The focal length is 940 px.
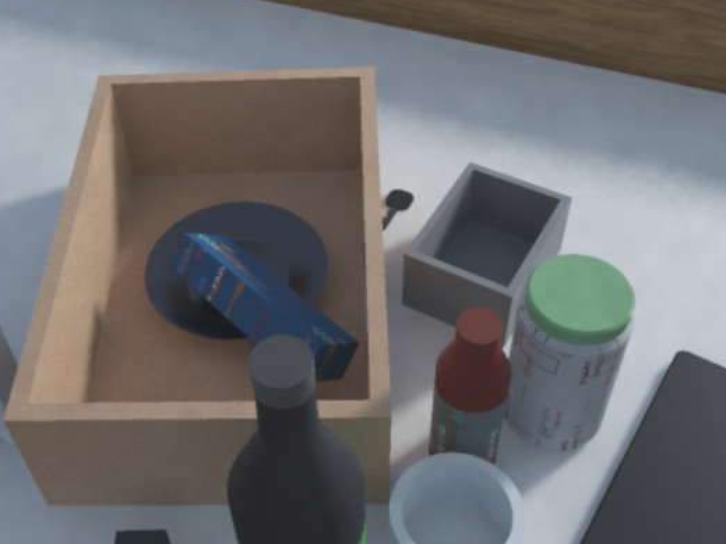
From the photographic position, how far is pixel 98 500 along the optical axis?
0.706 meters

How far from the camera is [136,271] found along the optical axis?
866 millimetres

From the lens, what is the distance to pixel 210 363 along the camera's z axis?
0.797 meters

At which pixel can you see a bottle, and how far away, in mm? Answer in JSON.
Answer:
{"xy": [299, 516], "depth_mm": 485}

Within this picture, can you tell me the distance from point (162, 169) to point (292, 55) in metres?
0.239

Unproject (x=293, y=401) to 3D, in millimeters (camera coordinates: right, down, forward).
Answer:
(-32, 59, 432)

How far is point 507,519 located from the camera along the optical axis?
0.681 metres

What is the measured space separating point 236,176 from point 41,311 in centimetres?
31.4

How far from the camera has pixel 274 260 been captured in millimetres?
869

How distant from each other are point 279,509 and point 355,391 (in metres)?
0.298

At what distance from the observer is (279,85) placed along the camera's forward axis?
0.872m

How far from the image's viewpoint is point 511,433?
0.756 meters

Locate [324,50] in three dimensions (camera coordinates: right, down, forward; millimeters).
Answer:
(-45, -258, 1094)

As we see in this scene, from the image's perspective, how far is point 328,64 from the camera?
1.076 m
